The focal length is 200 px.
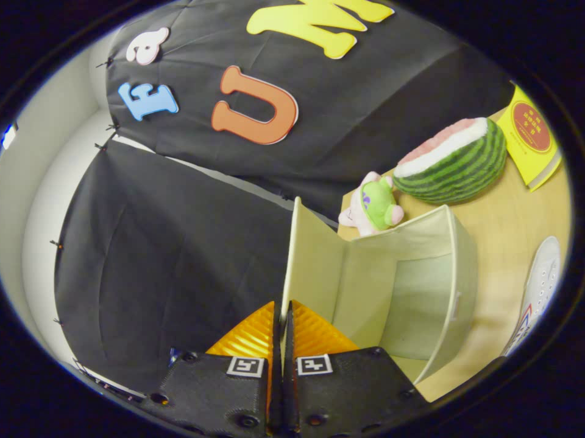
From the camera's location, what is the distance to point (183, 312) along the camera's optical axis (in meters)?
0.735

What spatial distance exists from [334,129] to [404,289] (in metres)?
0.553

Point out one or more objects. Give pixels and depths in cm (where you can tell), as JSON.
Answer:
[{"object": "white shoe", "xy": [542, 286]}, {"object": "black cloth wall", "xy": [157, 256], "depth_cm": 76.1}, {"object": "wooden table", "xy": [499, 225]}, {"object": "yellow book", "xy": [530, 137]}, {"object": "watermelon-slice plush", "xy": [453, 161]}, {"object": "pale fabric storage box", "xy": [435, 292], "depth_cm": 27.1}]

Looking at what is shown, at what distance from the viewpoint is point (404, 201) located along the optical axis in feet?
1.598

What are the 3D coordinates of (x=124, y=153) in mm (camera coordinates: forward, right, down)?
(773, -989, -460)

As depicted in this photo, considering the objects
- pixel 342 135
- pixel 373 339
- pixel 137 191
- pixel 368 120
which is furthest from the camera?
pixel 137 191

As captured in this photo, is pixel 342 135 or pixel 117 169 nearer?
pixel 342 135

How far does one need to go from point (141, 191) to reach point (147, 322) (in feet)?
2.491

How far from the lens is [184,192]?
2.859 feet

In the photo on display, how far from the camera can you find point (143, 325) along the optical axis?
57.1cm

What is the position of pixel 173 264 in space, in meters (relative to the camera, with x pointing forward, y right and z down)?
(0.792, -0.568, 0.254)

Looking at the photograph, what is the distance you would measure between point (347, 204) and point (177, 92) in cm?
88.4

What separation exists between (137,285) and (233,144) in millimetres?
864

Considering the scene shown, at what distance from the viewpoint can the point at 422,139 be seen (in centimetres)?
45.7

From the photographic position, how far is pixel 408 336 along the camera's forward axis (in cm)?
26.1

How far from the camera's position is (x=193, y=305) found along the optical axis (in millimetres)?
778

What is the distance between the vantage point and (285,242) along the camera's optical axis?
3.253ft

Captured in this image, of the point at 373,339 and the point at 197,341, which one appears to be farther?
the point at 197,341
